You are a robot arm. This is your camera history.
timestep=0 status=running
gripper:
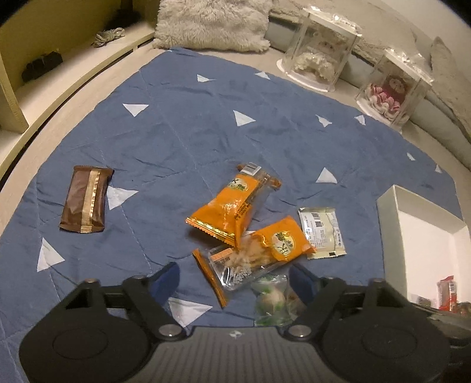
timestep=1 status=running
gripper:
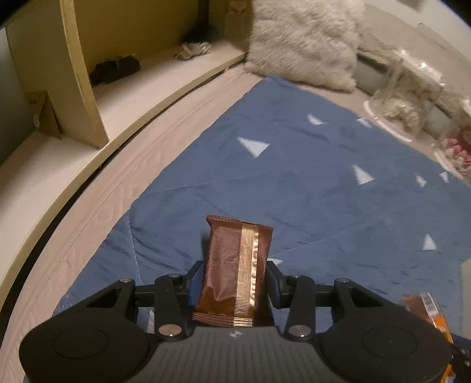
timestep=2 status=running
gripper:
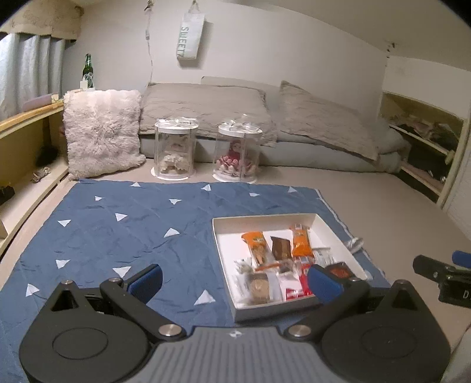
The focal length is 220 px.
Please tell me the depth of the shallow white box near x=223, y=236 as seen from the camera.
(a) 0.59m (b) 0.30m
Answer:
(a)
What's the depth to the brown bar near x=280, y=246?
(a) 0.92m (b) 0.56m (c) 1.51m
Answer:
(b)
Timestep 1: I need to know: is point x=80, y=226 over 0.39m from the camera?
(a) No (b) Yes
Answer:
(a)
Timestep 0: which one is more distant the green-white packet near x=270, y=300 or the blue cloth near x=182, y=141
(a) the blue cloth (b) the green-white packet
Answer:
(a)
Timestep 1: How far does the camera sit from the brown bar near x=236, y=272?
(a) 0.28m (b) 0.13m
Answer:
(b)
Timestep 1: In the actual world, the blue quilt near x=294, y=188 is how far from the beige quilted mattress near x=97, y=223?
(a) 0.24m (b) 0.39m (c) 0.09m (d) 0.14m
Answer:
(a)
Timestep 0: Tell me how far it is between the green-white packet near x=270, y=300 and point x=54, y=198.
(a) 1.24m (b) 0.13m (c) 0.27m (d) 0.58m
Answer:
(c)
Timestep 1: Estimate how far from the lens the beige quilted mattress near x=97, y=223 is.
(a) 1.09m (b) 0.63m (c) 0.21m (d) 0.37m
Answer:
(c)
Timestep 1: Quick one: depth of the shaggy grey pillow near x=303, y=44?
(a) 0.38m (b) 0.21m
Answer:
(a)
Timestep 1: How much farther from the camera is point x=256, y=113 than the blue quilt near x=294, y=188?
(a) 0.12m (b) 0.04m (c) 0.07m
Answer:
(c)
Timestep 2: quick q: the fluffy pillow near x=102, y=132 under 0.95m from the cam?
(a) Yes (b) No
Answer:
(a)
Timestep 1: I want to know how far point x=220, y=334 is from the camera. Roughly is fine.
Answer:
0.06m.
